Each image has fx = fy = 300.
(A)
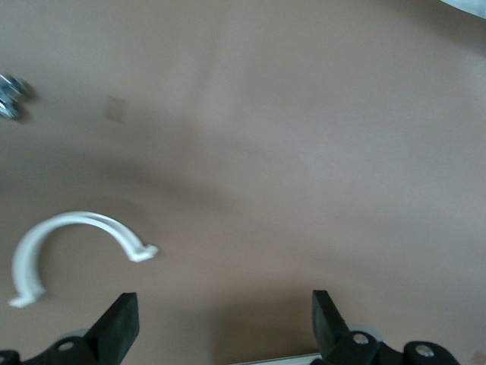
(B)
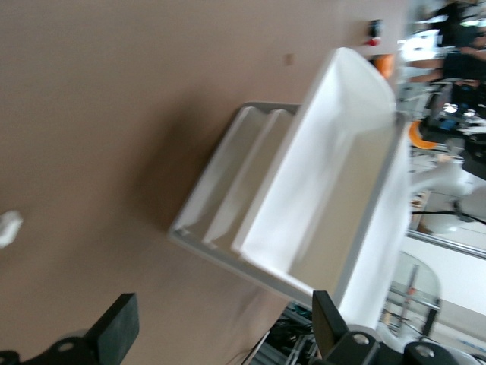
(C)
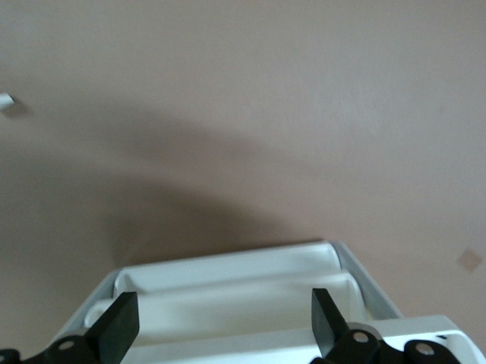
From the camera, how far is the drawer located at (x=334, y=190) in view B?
~433 millimeters
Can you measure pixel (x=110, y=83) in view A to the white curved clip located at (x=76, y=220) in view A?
~187 millimeters
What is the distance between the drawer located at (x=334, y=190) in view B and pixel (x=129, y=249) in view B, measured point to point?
~312 millimeters
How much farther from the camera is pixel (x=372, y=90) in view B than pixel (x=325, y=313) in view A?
271 millimeters
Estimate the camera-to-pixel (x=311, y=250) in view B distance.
~404 millimeters
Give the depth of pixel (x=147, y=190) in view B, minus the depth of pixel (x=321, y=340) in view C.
298 millimeters
